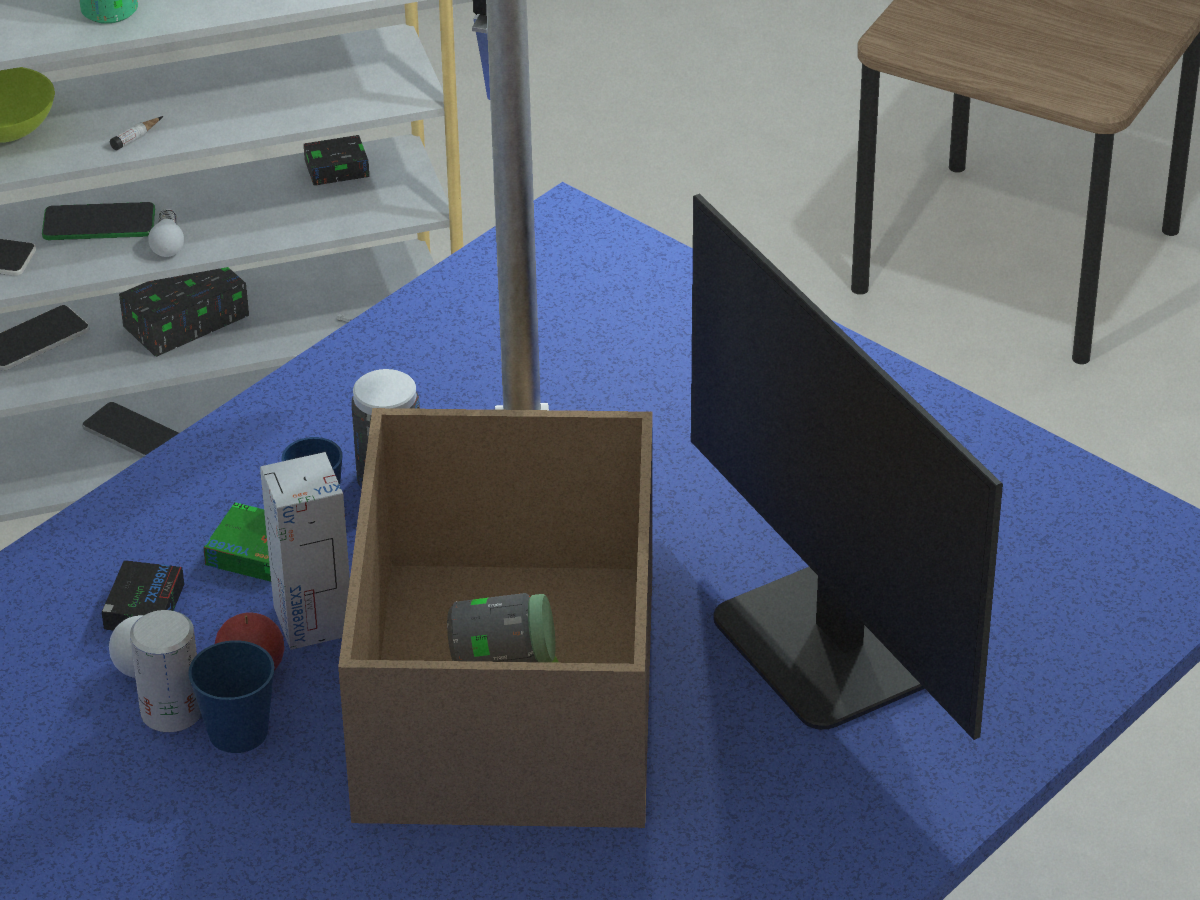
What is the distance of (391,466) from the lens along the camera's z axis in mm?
3617

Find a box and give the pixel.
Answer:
(306, 548)

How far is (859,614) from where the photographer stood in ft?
11.474

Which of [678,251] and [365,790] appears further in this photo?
[678,251]

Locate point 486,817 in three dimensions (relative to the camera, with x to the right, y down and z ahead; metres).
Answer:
(-0.115, 0.374, 3.403)

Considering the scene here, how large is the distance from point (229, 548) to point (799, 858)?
2.479 feet

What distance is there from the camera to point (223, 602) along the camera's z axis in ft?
12.043

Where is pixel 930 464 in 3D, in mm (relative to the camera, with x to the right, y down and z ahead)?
(321, 14, 3246)

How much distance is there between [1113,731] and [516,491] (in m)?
0.689

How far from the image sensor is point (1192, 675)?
15.296 ft

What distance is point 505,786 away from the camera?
3.373m

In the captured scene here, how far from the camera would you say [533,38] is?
591.6 centimetres

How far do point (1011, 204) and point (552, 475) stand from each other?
2.083 meters

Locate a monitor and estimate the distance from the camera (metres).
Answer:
(838,500), 3.449 metres

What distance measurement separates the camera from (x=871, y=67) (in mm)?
5050

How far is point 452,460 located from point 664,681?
33.0 cm

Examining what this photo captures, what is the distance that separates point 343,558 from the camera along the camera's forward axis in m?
3.554

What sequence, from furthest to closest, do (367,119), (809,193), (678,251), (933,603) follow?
(809,193)
(367,119)
(678,251)
(933,603)

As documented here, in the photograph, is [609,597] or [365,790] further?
[609,597]
